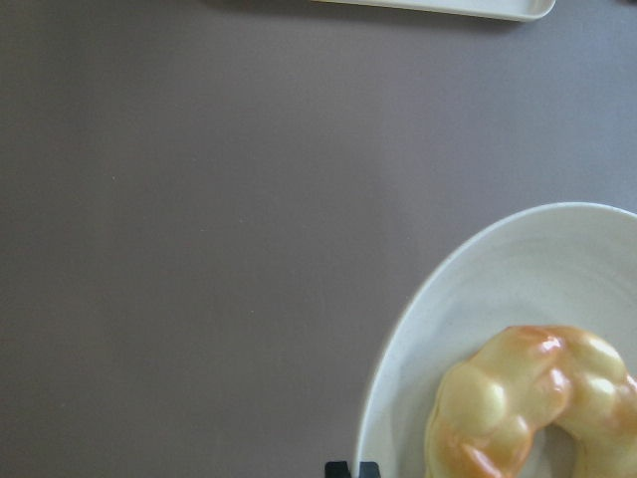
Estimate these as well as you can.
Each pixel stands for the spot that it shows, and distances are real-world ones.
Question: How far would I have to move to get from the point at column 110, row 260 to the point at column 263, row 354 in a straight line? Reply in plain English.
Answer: distance from the point at column 110, row 260 to the point at column 263, row 354 is roughly 10.9 centimeters

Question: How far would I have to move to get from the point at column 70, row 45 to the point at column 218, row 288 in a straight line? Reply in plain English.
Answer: distance from the point at column 70, row 45 to the point at column 218, row 288 is roughly 16.8 centimeters

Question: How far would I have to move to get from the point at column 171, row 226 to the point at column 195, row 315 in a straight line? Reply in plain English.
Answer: distance from the point at column 171, row 226 to the point at column 195, row 315 is roughly 5.6 centimeters

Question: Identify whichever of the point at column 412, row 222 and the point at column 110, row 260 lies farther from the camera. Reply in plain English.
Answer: Of the point at column 412, row 222 and the point at column 110, row 260, the camera is farther from the point at column 412, row 222.

